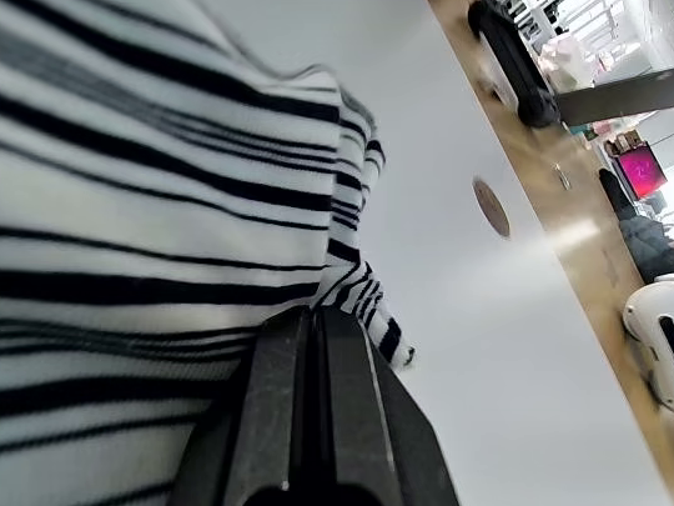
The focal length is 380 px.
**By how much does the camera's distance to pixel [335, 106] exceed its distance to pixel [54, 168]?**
0.051 metres

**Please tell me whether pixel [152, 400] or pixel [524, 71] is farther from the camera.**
Pixel [524, 71]

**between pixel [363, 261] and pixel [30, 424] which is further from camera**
Pixel [363, 261]

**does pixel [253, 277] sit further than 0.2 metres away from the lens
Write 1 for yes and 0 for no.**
0

